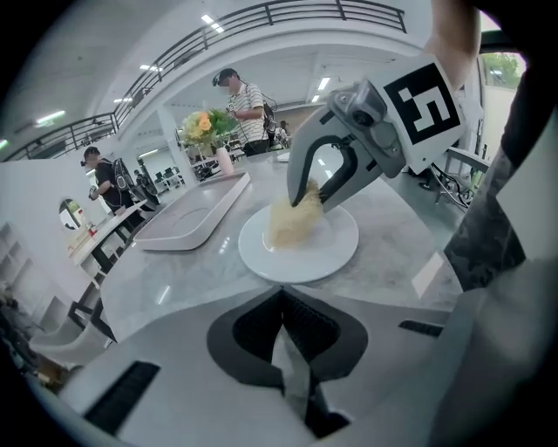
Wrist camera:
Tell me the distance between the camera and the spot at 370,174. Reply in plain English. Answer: About 119 mm.
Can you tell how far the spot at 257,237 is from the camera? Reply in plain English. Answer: Its depth is about 179 mm.
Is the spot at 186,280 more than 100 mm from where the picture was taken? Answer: yes
